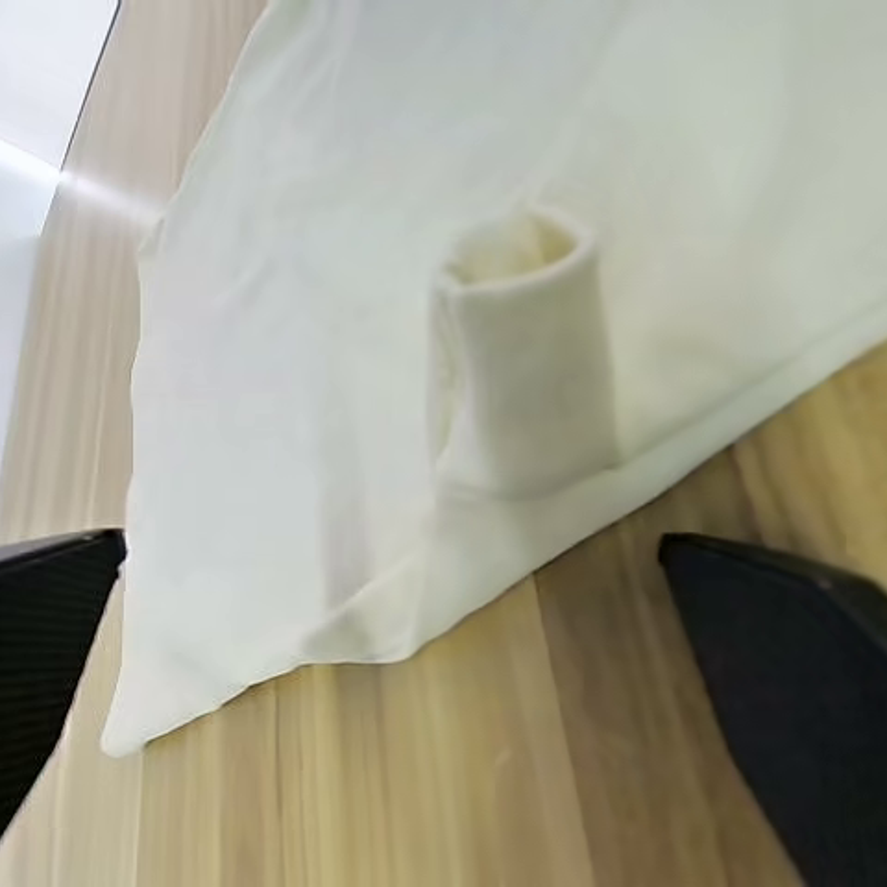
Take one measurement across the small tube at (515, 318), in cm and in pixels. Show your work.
Physical size ≈ 5.1 cm
Edge pixels: (508, 215), (529, 496)
Size in the image = √((529 - 508)² + (496 - 215)²) = 282 px
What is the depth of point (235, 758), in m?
0.179
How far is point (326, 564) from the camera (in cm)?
15.9
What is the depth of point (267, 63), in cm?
24.9
